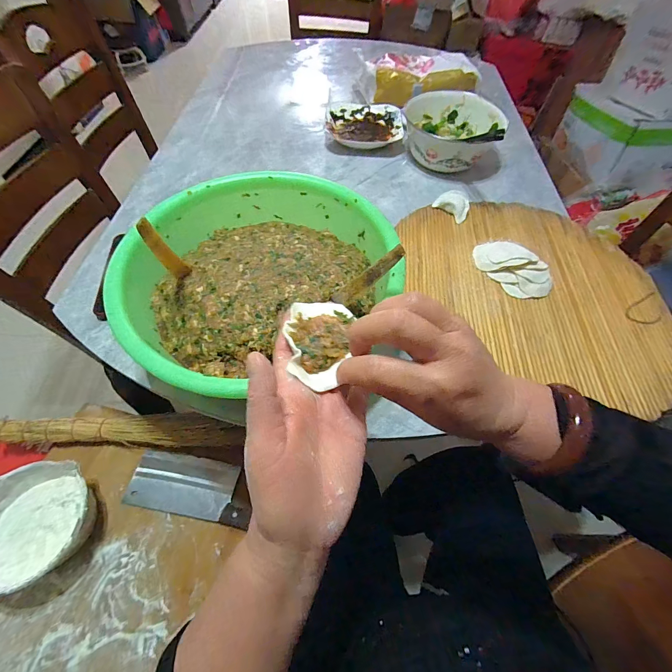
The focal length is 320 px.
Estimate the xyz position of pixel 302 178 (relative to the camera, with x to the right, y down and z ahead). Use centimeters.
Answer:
(-4.8, -22.5, 46.4)

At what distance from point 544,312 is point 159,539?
0.708 m

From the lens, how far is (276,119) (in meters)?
0.790

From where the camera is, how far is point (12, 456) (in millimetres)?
624

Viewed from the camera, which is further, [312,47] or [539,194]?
[312,47]

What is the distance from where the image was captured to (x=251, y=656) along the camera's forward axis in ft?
0.598

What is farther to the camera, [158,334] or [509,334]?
[509,334]

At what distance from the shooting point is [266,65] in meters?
1.011

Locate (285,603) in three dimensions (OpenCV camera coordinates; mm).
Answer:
(-30, 158, 191)

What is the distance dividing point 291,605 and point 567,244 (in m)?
0.646

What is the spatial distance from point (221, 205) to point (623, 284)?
631 mm

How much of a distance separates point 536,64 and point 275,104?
1.607 meters

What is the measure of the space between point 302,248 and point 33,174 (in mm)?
711

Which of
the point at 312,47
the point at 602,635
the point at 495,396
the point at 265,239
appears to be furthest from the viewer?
the point at 312,47

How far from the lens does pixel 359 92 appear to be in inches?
33.65

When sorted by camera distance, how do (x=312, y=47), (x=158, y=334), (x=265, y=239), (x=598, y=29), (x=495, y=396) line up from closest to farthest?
(x=495, y=396) → (x=158, y=334) → (x=265, y=239) → (x=312, y=47) → (x=598, y=29)

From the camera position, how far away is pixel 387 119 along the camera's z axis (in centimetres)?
76.6

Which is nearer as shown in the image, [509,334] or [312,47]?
[509,334]

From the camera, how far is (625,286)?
50.8 cm

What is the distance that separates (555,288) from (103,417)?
81.3 cm

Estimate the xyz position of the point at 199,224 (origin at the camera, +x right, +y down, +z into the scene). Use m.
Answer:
(-0.197, -0.161, 0.467)

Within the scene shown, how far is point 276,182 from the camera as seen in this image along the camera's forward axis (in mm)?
472

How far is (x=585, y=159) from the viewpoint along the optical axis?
1195 mm
